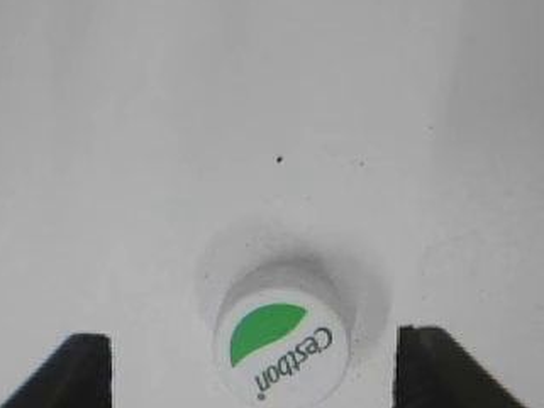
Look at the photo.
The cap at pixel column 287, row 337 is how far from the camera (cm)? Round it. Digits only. 18
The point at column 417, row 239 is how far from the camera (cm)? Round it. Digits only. 18
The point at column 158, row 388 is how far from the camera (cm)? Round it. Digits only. 20
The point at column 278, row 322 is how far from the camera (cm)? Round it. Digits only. 18
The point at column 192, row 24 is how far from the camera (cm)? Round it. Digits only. 17
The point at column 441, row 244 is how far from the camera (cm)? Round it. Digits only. 18
